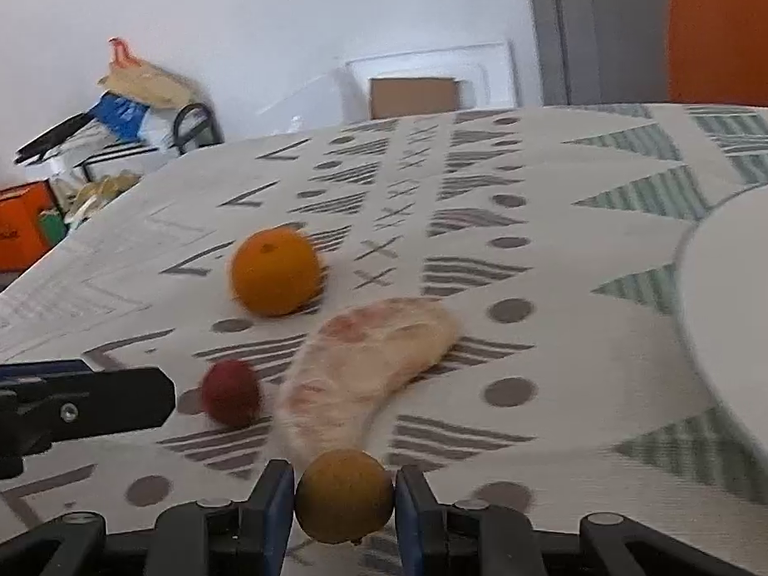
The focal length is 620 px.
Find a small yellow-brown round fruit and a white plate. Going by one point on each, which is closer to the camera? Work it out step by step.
Small yellow-brown round fruit: at (344, 496), depth ≈ 12.3 cm
White plate: at (747, 245), depth ≈ 20.1 cm
Comparison: 12.3 < 20.1
Closer to the camera: small yellow-brown round fruit
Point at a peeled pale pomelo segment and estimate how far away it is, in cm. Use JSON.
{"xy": [365, 370], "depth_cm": 21.6}
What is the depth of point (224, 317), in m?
0.291
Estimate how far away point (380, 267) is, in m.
0.290
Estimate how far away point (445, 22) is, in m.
1.490
